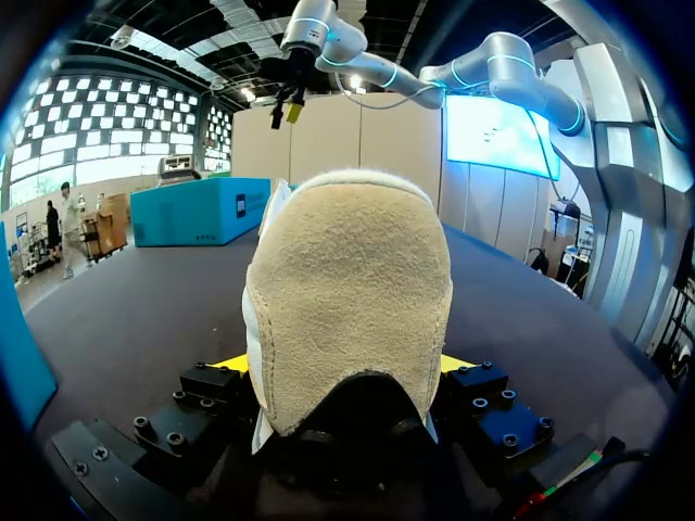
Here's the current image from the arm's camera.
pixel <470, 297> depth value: 252 mm
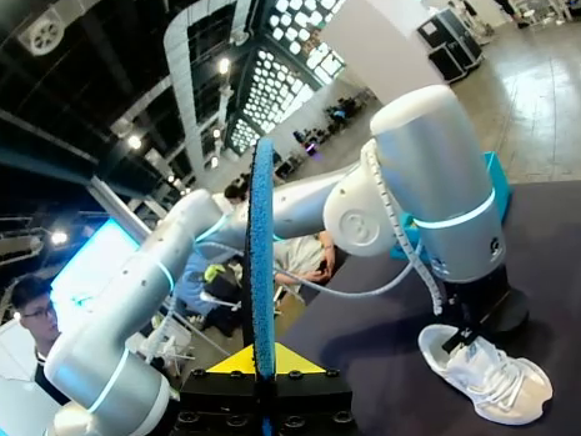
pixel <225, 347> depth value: 3114 mm
